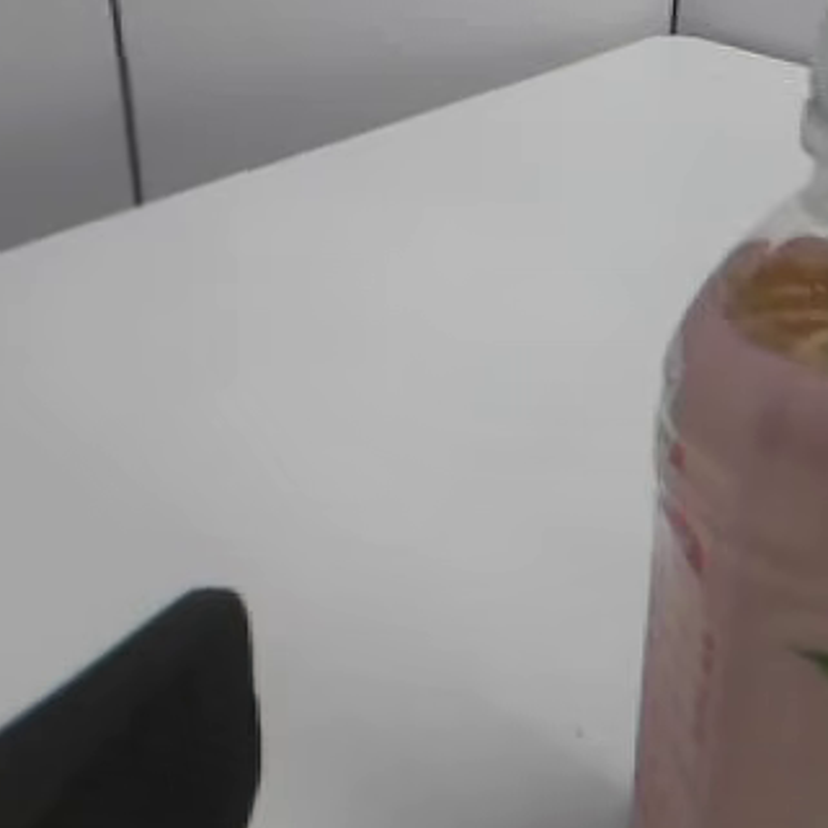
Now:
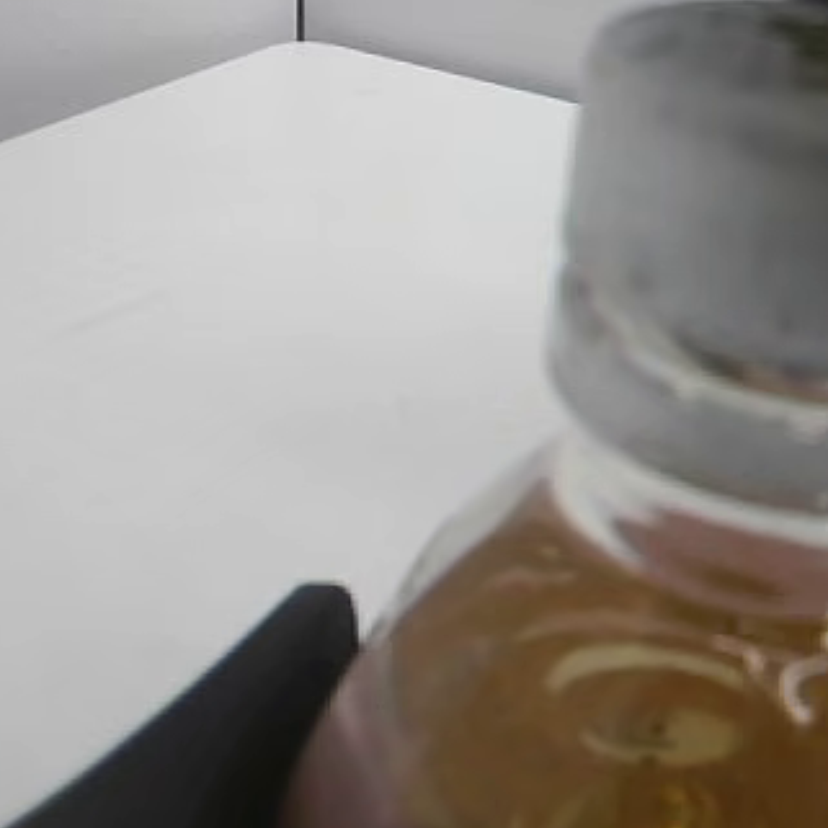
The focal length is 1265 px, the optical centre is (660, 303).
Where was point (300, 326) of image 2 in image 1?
[661, 251]
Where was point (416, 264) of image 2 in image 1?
[755, 212]
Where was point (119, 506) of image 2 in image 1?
[529, 361]
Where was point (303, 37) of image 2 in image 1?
[674, 31]
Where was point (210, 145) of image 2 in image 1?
[598, 111]
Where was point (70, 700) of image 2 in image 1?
[497, 475]
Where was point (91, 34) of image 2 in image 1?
[513, 20]
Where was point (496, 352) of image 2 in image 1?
hidden
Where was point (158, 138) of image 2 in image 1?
[560, 103]
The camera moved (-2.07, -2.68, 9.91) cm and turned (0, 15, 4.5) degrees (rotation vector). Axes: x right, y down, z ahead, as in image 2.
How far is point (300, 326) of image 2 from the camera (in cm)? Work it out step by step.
Match in image 1: (661, 251)
Lens distortion: small
Corrected for the turn = (661, 251) rotated by (0, -15, -4.5) degrees = (318, 263)
Parallax in y = 263 − 326 = -63 px
Pixels from centre = 263 − 303 = -40 px
Depth = (focal length × move down − pixels from centre × move ahead) ÷ parallax = (1265 × (-2.68) − (-40) × 9.91) ÷ (-63) = (-3390.2 − (-396.4)) ÷ (-63) = -2993.8 ÷ (-63) = 47.5 cm
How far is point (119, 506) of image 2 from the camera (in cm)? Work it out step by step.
Match in image 1: (529, 361)
Lens distortion: small
Corrected for the turn = (529, 361) rotated by (0, -15, -4.5) degrees = (182, 389)
Parallax in y = 389 − 506 = -117 px
Pixels from centre = 389 − 303 = 86 px
Depth = (focal length × move down − pixels from centre × move ahead) ÷ parallax = (1265 × (-2.68) − 86 × 9.91) ÷ (-117) = (-3390.2 − 852.26) ÷ (-117) = -4242.46 ÷ (-117) = 36.3 cm
